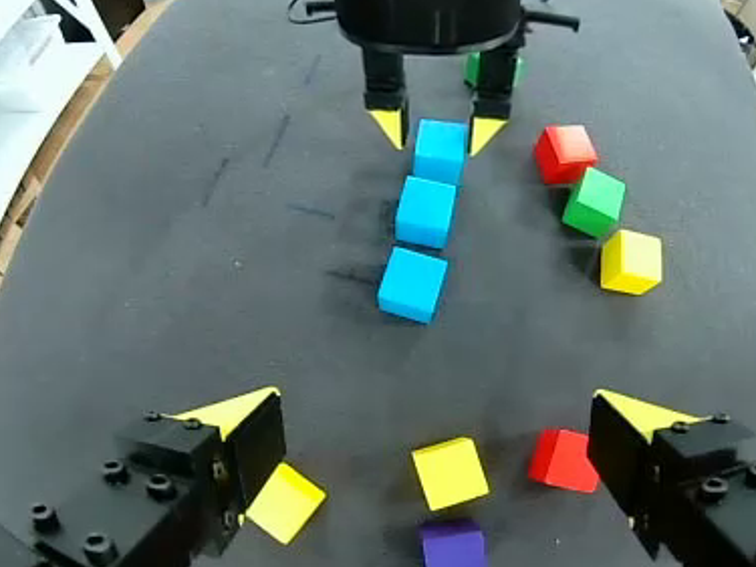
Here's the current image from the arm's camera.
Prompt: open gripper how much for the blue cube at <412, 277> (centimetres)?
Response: About 3.0 cm.

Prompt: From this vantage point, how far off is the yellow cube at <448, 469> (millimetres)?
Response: About 186 mm.

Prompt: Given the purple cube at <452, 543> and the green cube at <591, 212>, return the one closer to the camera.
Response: The purple cube.

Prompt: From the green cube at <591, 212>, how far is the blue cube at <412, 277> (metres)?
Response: About 0.121 m.

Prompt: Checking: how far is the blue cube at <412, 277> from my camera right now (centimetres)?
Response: About 22.5 cm.

